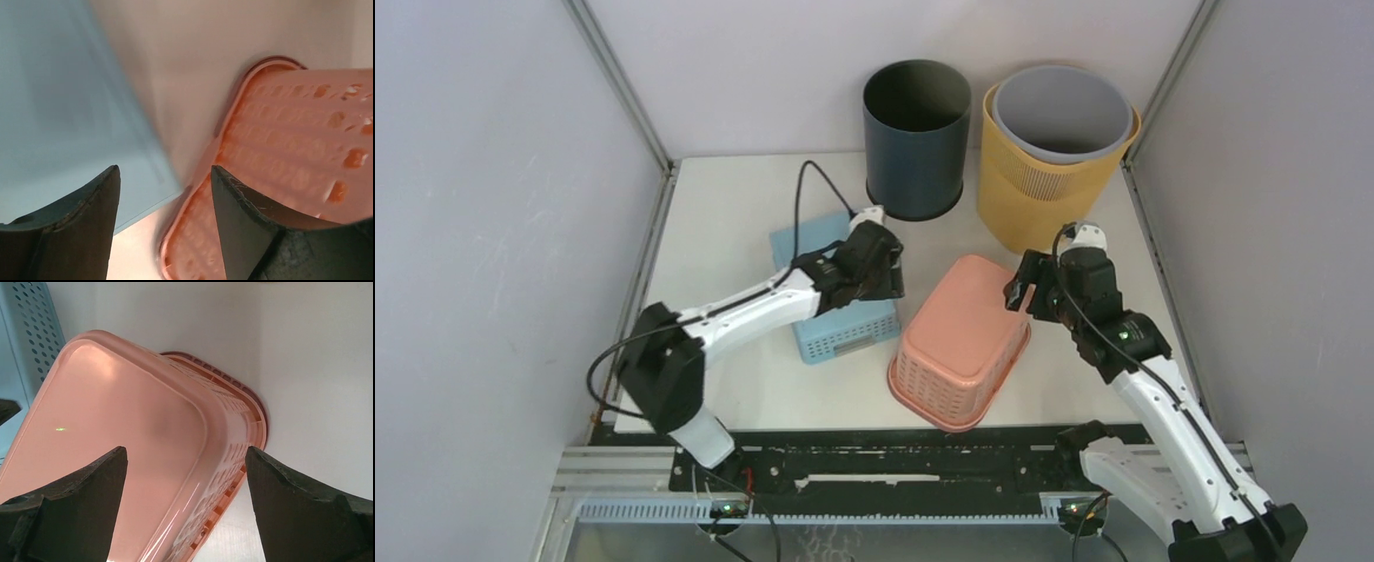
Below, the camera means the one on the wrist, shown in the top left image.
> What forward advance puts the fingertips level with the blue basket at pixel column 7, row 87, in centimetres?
9.5
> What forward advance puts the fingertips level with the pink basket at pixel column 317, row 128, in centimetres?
3.3
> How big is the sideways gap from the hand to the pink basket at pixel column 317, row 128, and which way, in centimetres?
10.3 to the right
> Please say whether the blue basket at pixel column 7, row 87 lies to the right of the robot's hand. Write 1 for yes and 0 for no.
0
